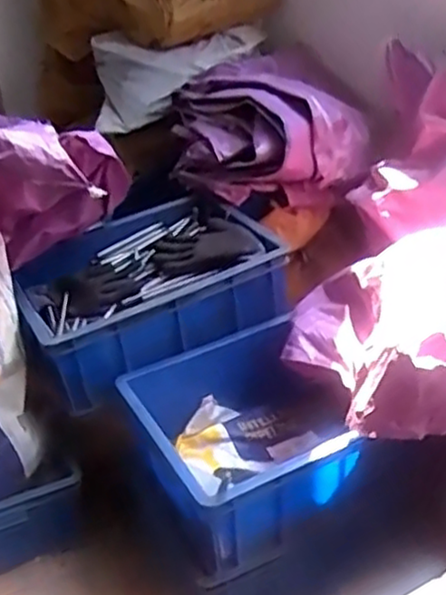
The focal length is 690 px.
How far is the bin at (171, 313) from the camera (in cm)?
114.0
